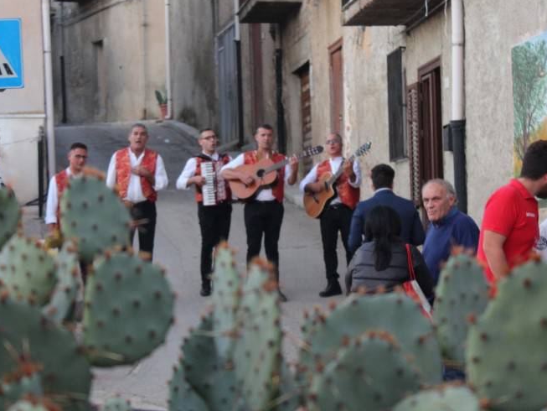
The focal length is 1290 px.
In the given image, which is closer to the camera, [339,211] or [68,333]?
[68,333]

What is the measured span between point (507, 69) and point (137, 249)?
4.60 meters

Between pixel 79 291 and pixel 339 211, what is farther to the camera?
pixel 339 211

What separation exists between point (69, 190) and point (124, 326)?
0.72 metres

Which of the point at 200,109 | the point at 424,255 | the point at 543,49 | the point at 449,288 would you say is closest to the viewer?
the point at 449,288

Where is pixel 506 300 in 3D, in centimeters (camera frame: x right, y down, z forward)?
(53, 22, 298)

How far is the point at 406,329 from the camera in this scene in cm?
325

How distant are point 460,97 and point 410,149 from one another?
2.51 metres

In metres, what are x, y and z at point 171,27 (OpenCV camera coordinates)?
(-2.71, -4.72, 34.20)

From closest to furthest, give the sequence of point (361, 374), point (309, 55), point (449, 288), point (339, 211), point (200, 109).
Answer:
point (361, 374) → point (449, 288) → point (339, 211) → point (309, 55) → point (200, 109)

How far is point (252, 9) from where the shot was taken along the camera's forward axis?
22453 millimetres

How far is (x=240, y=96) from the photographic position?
26.6m

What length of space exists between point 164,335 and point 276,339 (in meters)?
0.47

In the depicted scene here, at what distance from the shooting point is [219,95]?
28.9m

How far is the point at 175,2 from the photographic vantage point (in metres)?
33.6

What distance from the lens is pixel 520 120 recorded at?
1161 cm

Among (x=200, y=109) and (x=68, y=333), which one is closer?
(x=68, y=333)

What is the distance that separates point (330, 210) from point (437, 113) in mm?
2271

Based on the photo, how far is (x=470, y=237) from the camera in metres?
7.79

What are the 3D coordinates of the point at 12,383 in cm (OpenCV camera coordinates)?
(-60, 41, 294)

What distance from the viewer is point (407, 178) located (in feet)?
52.1

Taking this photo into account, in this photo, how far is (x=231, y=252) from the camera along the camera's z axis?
3.64 m

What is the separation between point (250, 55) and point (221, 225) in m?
13.9
